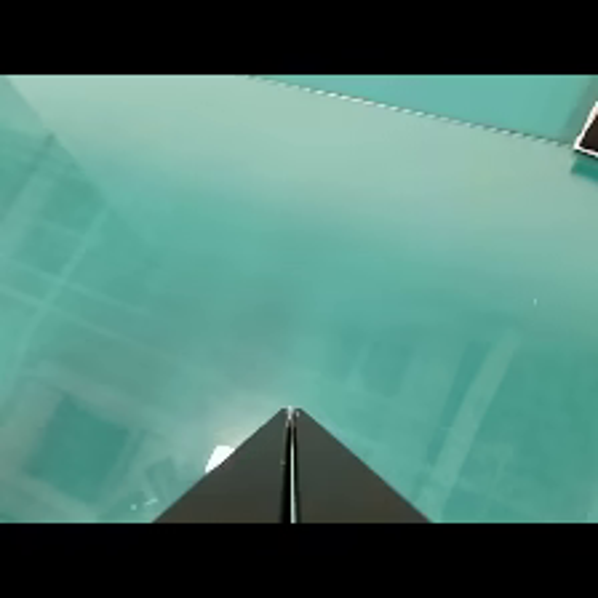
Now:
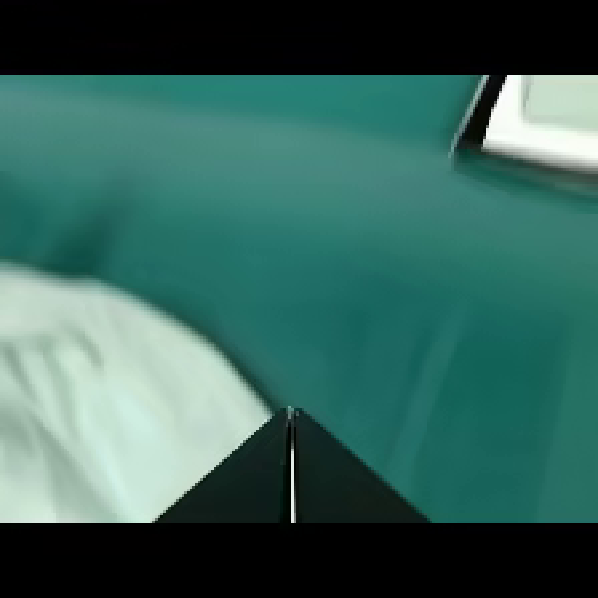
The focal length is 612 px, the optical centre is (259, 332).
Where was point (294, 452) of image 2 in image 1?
on the gripper
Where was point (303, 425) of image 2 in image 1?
on the gripper
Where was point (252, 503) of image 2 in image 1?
on the gripper
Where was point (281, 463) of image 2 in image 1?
on the gripper
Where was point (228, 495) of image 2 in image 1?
on the gripper
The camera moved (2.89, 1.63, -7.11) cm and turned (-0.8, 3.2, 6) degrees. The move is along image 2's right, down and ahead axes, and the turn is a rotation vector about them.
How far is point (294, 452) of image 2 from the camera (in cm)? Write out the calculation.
In image 1: it moves with the camera, so can't triangulate
Depth ≈ 14.1 cm
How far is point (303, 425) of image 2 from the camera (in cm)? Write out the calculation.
In image 1: it moves with the camera, so can't triangulate
Depth ≈ 15.5 cm
